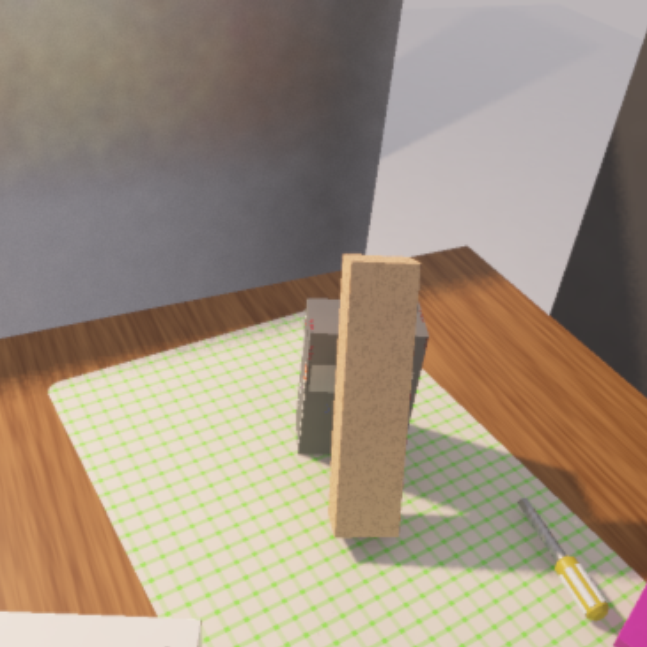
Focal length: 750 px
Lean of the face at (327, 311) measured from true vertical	90°
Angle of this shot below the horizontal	36°
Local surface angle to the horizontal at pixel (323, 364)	90°
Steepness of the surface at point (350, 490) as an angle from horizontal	65°
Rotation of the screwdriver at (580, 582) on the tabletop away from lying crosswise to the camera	71°
